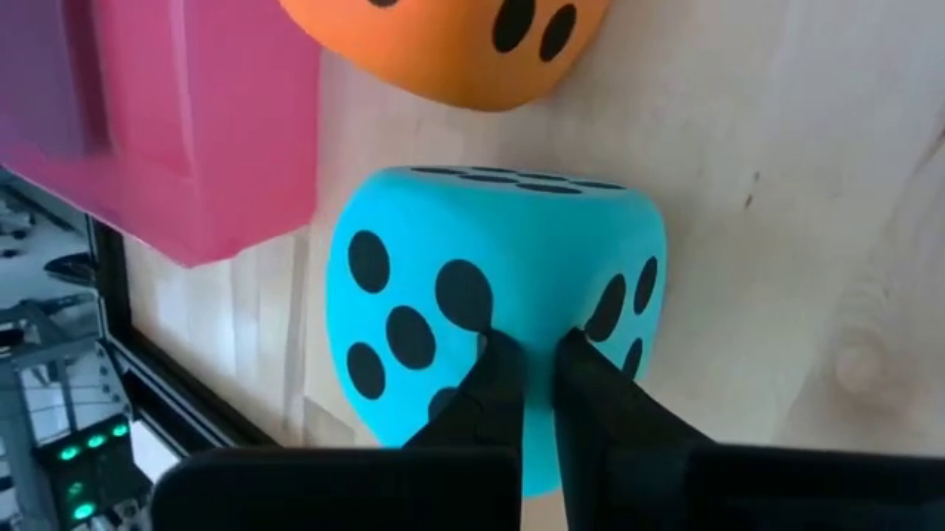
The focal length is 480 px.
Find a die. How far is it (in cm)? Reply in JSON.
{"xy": [477, 250], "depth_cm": 10.6}
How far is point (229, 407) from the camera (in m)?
0.354
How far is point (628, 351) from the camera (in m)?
0.138
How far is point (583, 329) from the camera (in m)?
0.107
